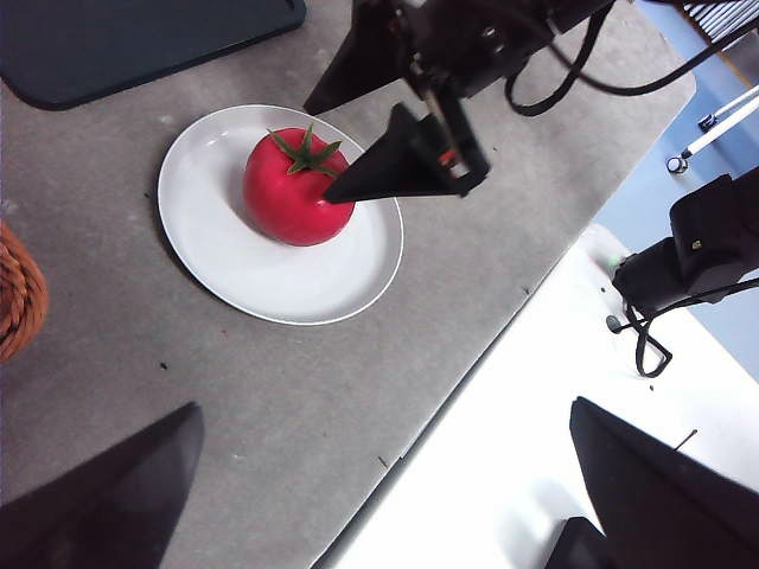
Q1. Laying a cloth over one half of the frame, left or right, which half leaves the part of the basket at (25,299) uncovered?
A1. Right

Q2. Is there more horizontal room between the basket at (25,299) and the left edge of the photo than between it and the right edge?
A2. No

